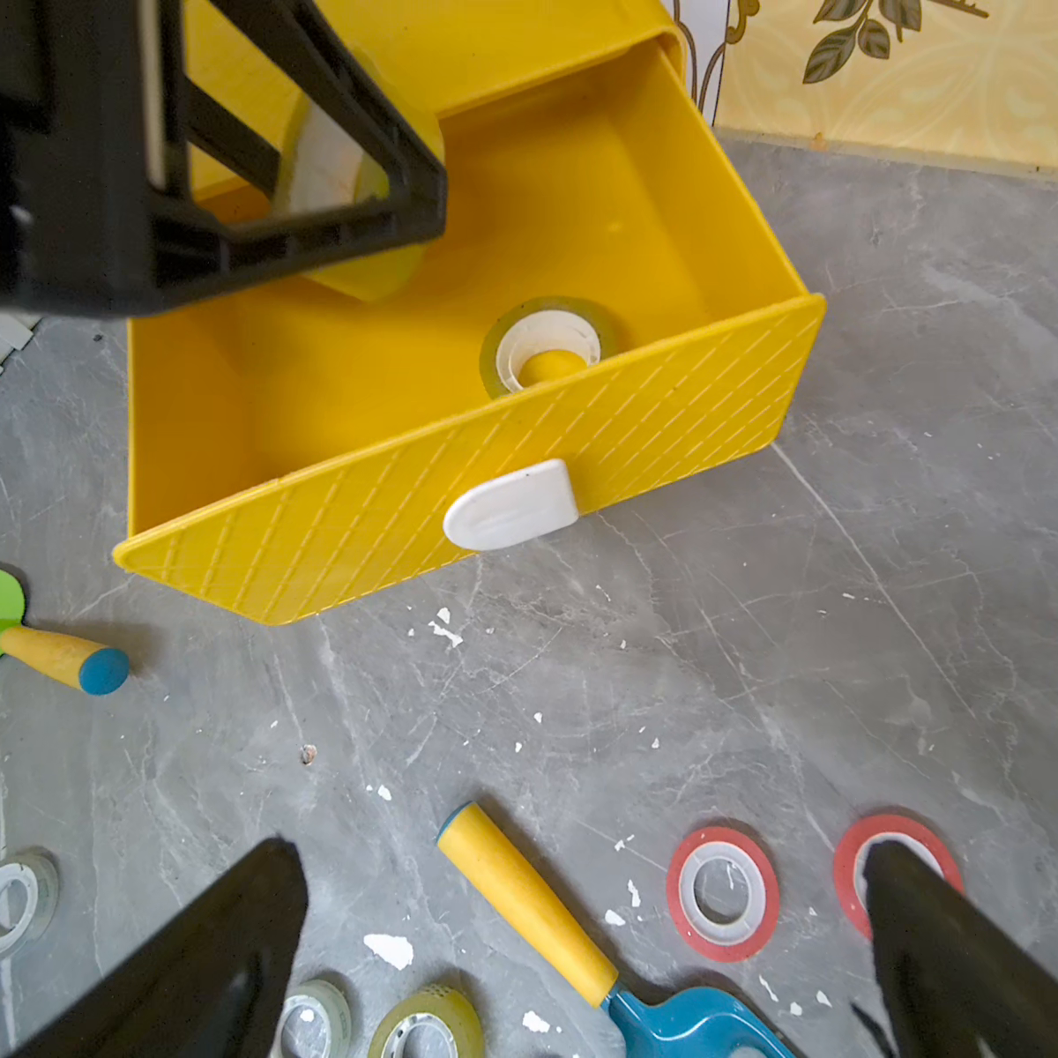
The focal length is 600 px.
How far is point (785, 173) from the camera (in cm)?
46.4
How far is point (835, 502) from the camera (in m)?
0.35
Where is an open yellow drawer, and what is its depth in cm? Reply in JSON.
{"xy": [346, 522], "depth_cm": 15.6}
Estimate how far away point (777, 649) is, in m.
0.32
